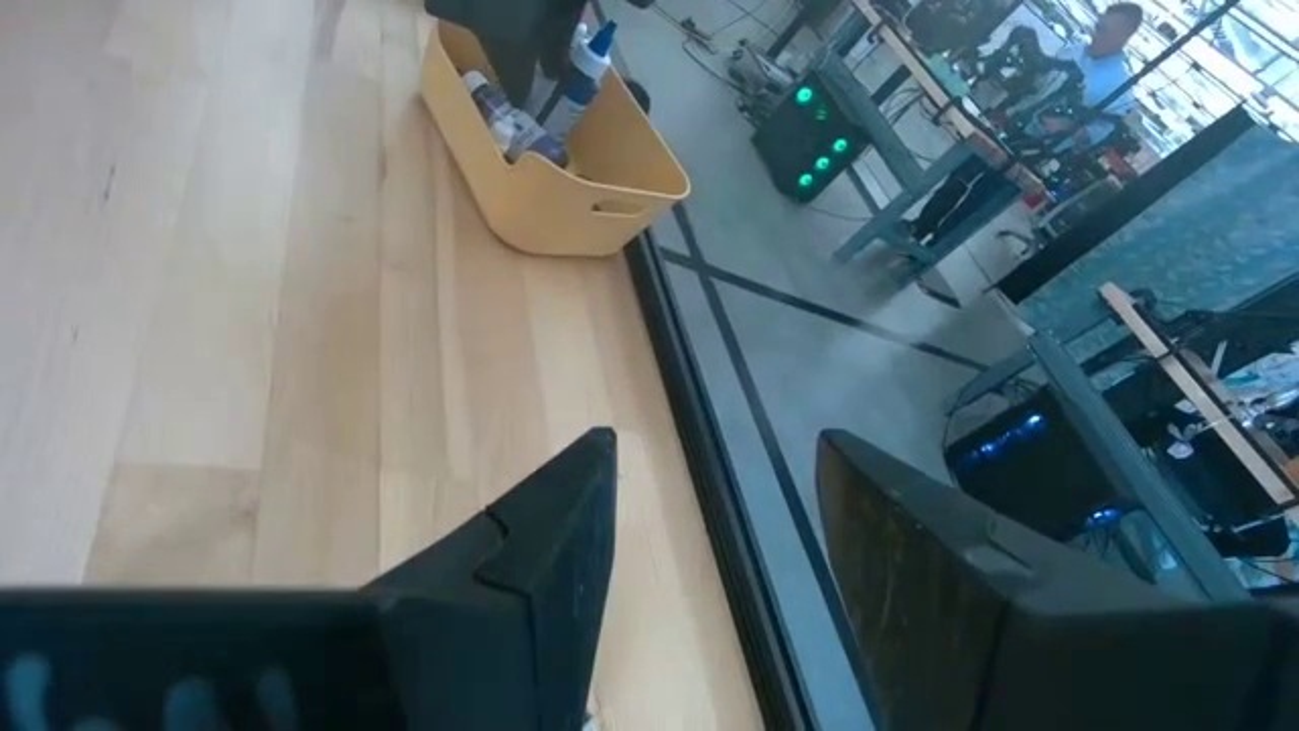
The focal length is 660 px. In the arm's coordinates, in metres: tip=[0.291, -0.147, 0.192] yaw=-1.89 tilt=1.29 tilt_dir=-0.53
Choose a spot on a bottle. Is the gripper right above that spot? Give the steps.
Bottle: pixel (579, 88)
Where the gripper would land: below the image
Offset right in the image ≈ -0.007 m
Offset up in the image ≈ 0.415 m
Image right, in the arm's axes = (cos(yaw), sin(yaw)) = (cos(-1.89), sin(-1.89)) = (-0.314, -0.949)
Image up, in the arm's axes = (-sin(yaw), cos(yaw)) = (0.949, -0.314)
Move = offset right × image right + offset up × image up = -0.007 × (-0.314, -0.949) + 0.415 × (0.949, -0.314) = (0.396, -0.124) m
Goal = tip + move = (0.291, -0.147) + (0.396, -0.124) = (0.687, -0.271) m
Distance to move = √(0.396² + (-0.124)²) = 0.415 m
Lined up (within 0.02 m)? 0.415 ≥ 0.02, so no
